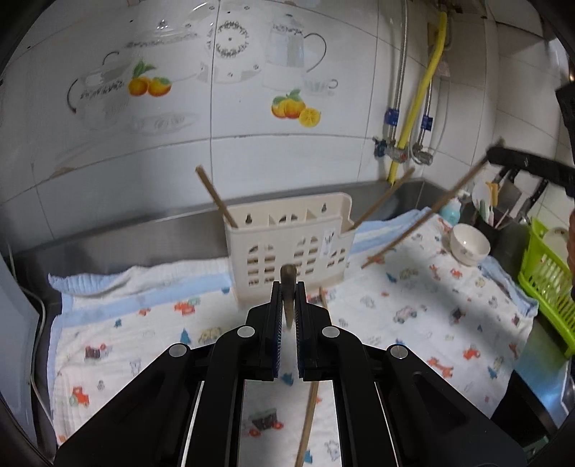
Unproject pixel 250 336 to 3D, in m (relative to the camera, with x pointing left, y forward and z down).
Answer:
(0.015, 0.076, 0.039)

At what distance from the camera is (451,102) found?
0.450 meters

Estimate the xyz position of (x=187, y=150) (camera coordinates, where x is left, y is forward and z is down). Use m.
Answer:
(0.155, 0.294, -0.124)

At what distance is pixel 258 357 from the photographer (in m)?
0.071

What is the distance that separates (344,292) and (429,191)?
495mm

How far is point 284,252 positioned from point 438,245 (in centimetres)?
46.2

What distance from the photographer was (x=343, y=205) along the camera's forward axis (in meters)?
0.354

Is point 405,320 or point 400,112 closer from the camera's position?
point 405,320

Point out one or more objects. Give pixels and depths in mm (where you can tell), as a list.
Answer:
- white bowl [470,243]: 466 mm
- yellow hose [421,97]: 380 mm
- green rack [546,284]
- printed cloth [151,316]: 275 mm
- loose chopstick [309,420]: 184 mm
- cream utensil holder [273,248]: 272 mm

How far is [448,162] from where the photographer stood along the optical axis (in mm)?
537

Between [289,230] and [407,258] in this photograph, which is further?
[407,258]

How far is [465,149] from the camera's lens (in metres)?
0.471

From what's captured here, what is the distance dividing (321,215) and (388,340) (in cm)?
22.5

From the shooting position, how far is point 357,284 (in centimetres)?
37.8

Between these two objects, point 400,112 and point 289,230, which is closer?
point 289,230

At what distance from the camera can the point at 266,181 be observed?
391 millimetres

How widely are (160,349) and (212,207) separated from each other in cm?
23.4

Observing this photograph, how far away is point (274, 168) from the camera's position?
385 millimetres
